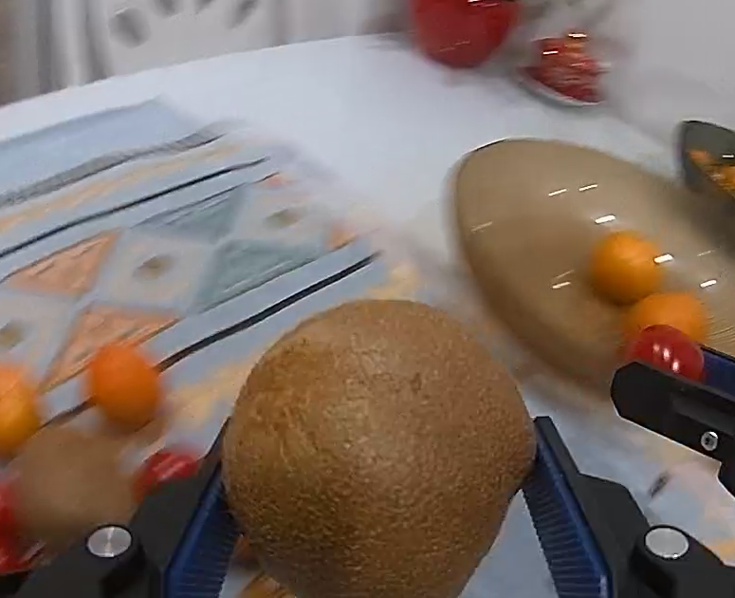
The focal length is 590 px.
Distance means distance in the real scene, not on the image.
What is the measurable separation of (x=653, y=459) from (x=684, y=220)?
0.241 metres

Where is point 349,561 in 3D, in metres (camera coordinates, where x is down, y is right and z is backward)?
(0.039, -0.003, -0.082)

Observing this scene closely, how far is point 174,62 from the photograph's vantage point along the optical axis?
0.700m

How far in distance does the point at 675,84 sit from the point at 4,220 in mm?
803

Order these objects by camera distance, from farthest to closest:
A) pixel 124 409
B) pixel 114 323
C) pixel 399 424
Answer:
pixel 114 323 → pixel 124 409 → pixel 399 424

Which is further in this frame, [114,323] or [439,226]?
[439,226]

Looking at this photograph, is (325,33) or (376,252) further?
(325,33)

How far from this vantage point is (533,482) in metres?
0.107

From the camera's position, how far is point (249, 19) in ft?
2.485

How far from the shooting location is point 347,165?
0.506 meters

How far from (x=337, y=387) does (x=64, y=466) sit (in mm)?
162

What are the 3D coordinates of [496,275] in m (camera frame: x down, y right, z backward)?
(-0.012, 0.068, -0.307)

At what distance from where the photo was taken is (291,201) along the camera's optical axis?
1.377 ft

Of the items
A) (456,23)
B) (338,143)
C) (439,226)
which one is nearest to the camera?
(439,226)

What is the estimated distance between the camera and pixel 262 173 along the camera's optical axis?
1.433 ft

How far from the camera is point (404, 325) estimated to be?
0.097 meters

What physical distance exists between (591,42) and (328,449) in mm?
854

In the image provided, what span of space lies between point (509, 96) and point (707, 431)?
68.6 cm

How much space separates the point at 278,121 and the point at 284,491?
1.675 ft

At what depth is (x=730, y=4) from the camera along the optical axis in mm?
590

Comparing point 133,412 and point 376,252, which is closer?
point 133,412

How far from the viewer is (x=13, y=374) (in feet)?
0.775

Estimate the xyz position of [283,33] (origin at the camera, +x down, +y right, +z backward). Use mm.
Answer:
(-392, -128, -802)
